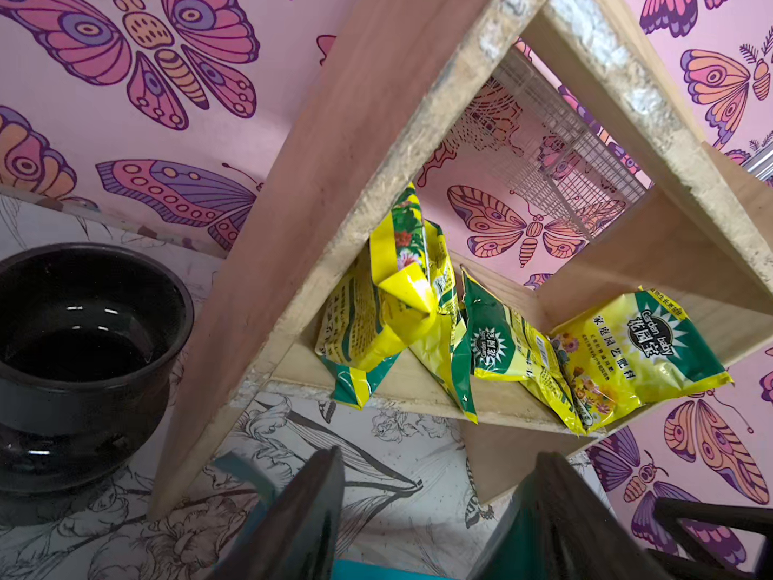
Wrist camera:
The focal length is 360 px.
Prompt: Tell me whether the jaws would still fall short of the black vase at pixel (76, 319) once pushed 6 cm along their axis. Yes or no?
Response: yes

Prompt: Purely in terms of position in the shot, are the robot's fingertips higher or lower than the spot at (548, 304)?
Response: lower

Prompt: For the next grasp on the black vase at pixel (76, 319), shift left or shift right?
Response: left

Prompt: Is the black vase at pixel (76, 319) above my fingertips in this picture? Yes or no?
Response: yes

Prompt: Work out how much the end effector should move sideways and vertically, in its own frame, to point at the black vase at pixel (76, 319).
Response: left 22.9 cm, then down 4.4 cm

